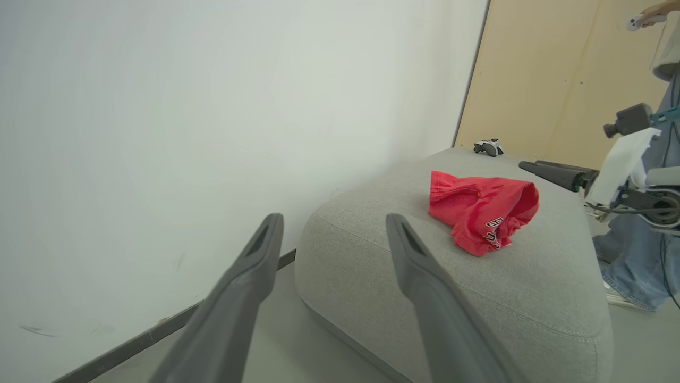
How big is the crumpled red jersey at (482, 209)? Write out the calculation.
True span: about 13.9 cm
Edge pixels: (478, 256), (486, 177)
Span in the image = sqrt((486 - 478)^2 + (256 - 177)^2) = 79 px
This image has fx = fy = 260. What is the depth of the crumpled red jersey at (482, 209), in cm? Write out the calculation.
Depth = focal length * true span / span in the image = 260 * 13.9 / 79 = 45.7 cm
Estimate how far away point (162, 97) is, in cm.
48.6
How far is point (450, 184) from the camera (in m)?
0.500
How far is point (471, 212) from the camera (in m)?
0.434
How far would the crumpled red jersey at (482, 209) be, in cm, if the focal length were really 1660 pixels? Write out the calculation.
Depth = focal length * true span / span in the image = 1660 * 13.9 / 79 = 292.1 cm
